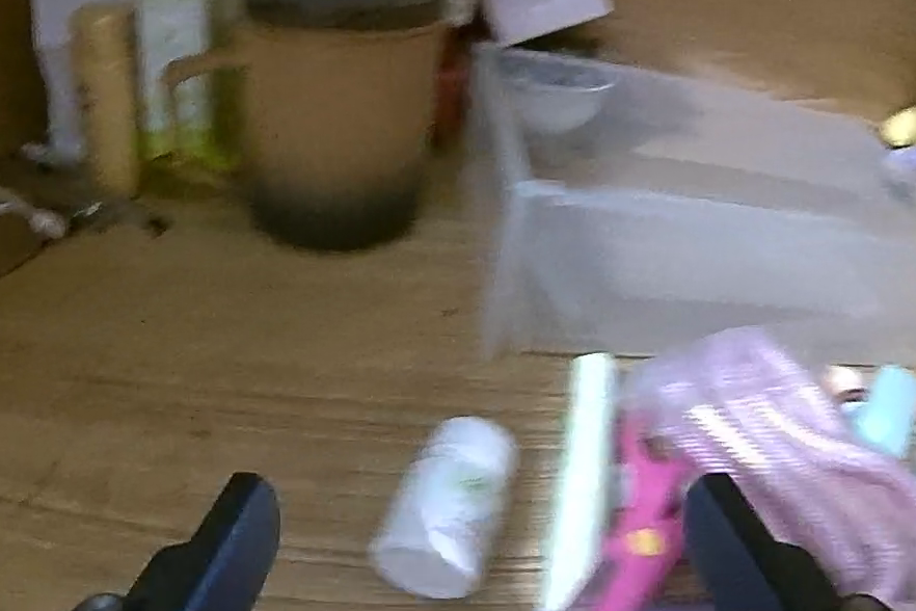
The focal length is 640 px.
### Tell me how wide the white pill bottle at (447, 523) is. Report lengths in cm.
3.0 centimetres

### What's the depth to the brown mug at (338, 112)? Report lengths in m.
0.239 metres

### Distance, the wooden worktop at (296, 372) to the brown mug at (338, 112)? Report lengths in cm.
10.2 centimetres

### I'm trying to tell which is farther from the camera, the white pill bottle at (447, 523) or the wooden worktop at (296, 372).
The wooden worktop

